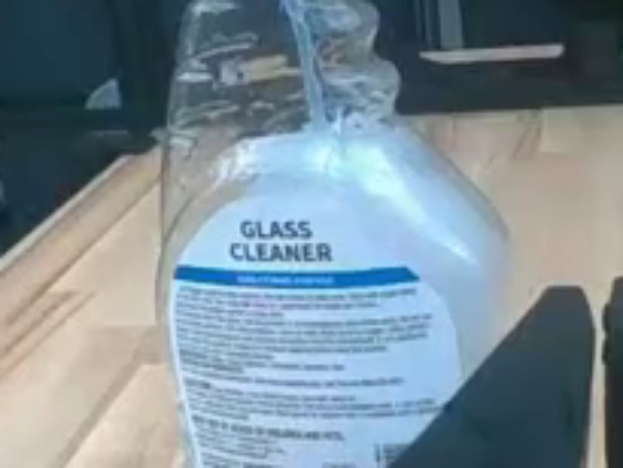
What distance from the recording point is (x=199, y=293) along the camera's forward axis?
0.302 metres

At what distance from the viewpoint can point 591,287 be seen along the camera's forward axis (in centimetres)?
47.8

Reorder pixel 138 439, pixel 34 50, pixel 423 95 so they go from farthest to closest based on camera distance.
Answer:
pixel 34 50 > pixel 423 95 > pixel 138 439

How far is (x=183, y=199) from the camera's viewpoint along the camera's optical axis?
11.84 inches

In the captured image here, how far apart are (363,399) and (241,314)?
4.3 centimetres

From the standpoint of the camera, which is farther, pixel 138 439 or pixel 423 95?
pixel 423 95

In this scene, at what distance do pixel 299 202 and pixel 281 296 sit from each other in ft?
0.095

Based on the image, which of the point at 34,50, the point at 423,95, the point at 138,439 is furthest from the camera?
the point at 34,50

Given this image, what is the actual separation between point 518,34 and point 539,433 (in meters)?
0.749

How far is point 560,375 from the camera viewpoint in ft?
0.260

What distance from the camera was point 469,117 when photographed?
0.742 meters

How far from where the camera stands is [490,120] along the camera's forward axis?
2.384 ft

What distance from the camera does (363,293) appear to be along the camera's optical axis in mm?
283

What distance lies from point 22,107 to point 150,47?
5.64 inches

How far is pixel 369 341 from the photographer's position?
28.7 cm

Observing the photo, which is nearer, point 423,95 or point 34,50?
point 423,95

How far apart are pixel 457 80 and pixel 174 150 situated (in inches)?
19.66

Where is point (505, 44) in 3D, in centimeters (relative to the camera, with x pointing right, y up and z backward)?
(16.1, 15.6, -78.8)

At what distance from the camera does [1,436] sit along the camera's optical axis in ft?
1.487

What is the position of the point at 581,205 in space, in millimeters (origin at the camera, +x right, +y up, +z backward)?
(160, 17, -565)

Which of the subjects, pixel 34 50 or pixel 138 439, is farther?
pixel 34 50

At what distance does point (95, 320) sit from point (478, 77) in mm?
370

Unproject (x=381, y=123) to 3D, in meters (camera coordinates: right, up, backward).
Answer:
(0.021, 0.032, -0.284)
